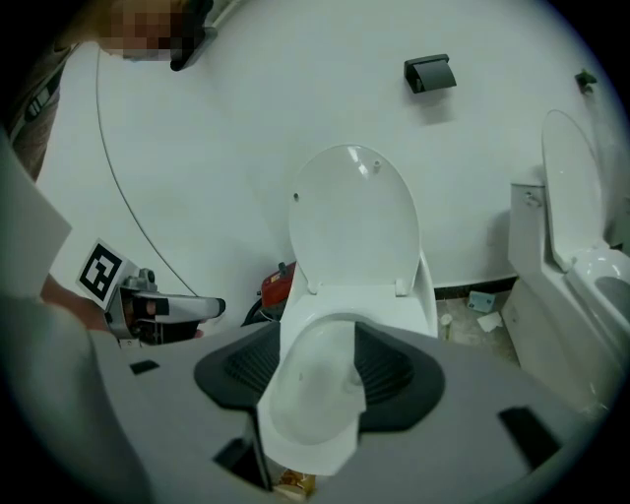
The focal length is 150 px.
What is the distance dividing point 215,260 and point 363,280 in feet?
2.35

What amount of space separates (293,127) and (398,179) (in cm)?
64.5

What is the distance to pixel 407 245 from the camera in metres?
0.31

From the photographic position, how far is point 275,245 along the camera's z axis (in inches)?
41.29

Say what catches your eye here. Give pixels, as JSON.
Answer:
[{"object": "black box", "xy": [429, 71]}]

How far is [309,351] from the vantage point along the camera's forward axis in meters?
0.39

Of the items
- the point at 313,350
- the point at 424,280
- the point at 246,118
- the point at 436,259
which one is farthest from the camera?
the point at 246,118

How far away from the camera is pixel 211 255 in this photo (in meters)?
0.67

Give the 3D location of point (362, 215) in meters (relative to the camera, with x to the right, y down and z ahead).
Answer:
(0.123, -0.090, 0.359)

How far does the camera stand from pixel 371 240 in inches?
14.28

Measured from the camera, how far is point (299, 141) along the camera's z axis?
643 millimetres

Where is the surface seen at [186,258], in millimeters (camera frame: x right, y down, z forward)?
(-599, 37, 567)

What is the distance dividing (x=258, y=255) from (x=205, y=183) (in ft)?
1.75

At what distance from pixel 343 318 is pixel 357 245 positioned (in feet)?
0.70

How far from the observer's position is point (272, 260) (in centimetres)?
101.2

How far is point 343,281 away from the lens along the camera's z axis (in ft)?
1.42

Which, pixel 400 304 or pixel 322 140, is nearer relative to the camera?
pixel 400 304

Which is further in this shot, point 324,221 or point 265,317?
point 265,317
